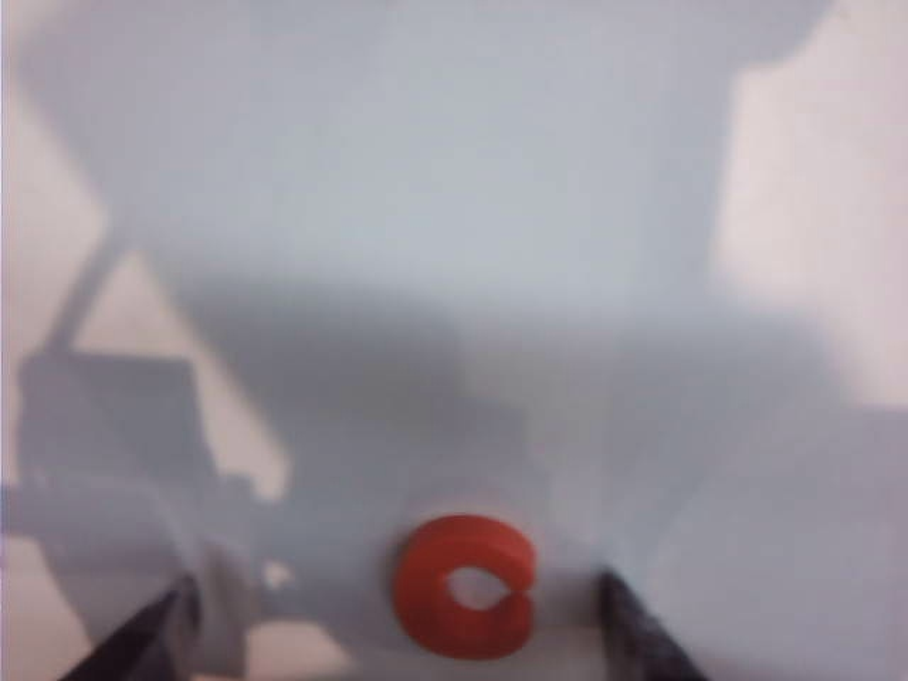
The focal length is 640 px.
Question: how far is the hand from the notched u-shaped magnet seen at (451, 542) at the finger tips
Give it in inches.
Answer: 0.4 inches

